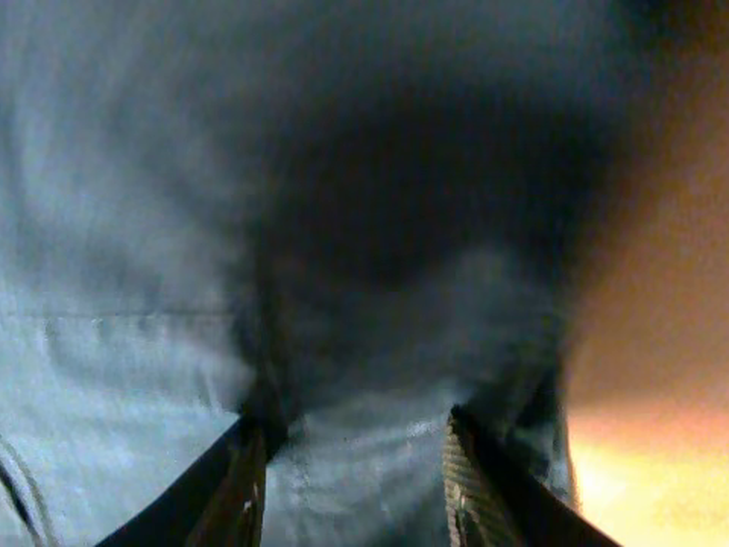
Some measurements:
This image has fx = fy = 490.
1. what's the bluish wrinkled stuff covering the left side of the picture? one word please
fabric
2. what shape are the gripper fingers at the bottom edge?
they're narrow and tapered, slanting up to blunt tips.
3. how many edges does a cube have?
twelve edges
4. Identify the one closer to the camera: pixel 514,29 or the navy fabric at 102,228. Use a full sentence.
Of pixel 514,29 and the navy fabric at 102,228, the lower depth value goes to pixel 514,29.
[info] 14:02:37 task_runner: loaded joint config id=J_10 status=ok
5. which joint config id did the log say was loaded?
the loaded joint config id was J_10.
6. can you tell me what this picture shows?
a blurry close-up of dark blue-grey, wrinkled material filling most of the view, with two dark gripper fingers at the bottom and an orange-brown surface on the right.
